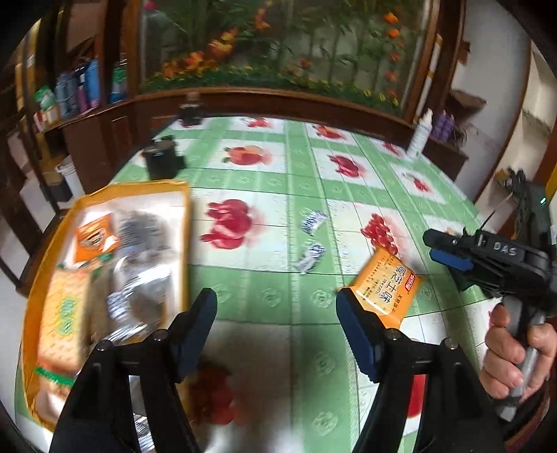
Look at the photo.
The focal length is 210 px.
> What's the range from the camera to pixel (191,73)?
About 0.907 meters from the camera.
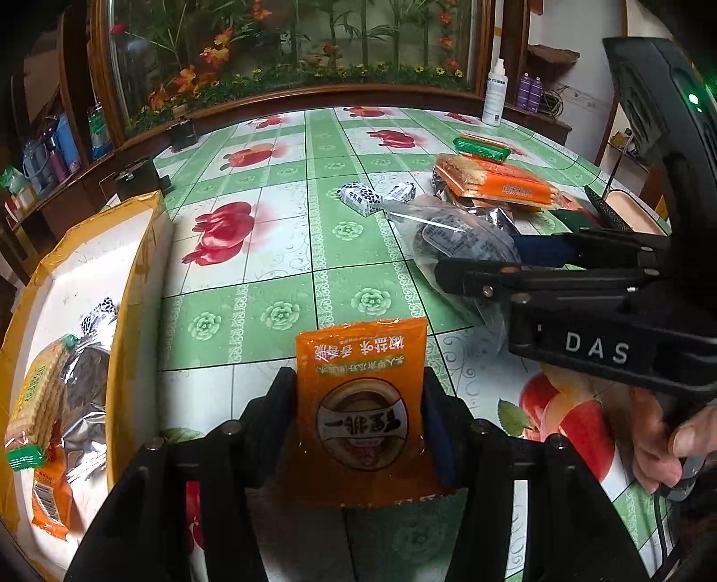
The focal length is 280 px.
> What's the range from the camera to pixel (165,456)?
About 0.058 meters from the camera.
